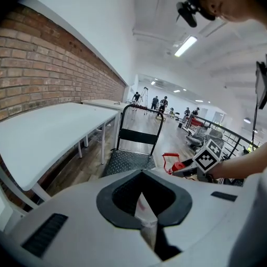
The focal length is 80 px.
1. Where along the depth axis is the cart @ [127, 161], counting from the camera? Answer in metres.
0.95
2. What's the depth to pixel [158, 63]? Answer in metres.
2.74
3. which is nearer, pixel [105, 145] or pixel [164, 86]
pixel [105, 145]
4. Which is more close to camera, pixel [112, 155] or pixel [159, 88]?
pixel [112, 155]
